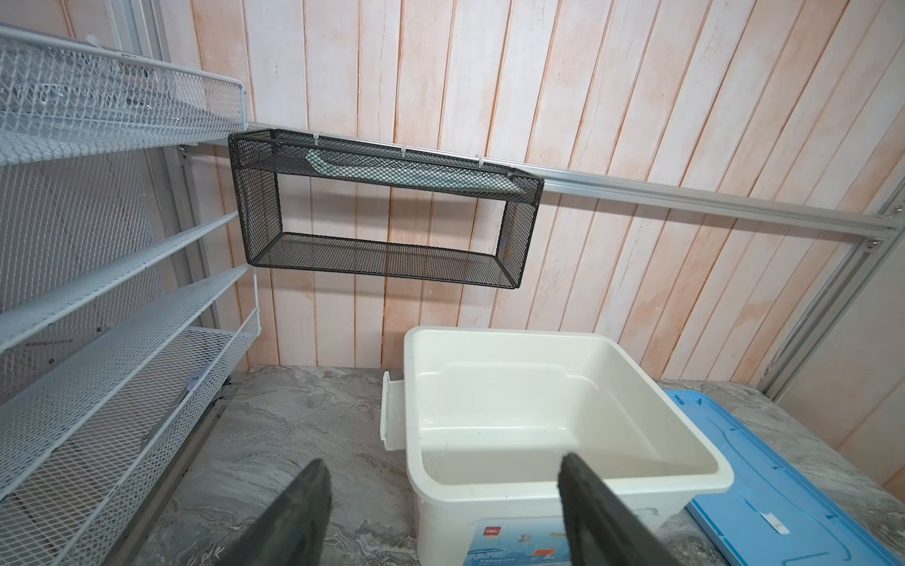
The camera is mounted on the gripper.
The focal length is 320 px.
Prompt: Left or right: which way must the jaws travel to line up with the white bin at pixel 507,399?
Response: Right

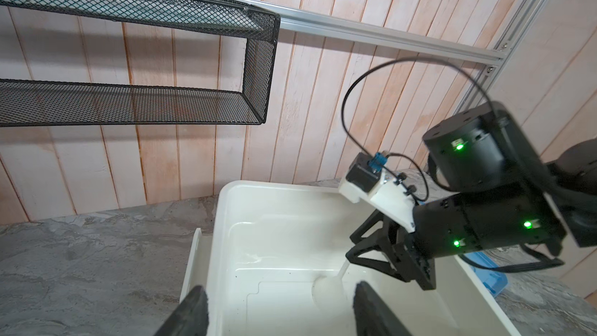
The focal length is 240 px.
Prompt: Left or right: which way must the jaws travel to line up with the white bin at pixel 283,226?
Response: Right

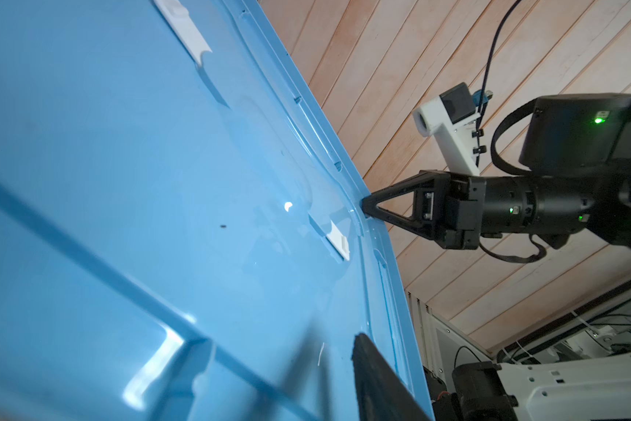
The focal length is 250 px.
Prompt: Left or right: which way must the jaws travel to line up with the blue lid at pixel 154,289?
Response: Left

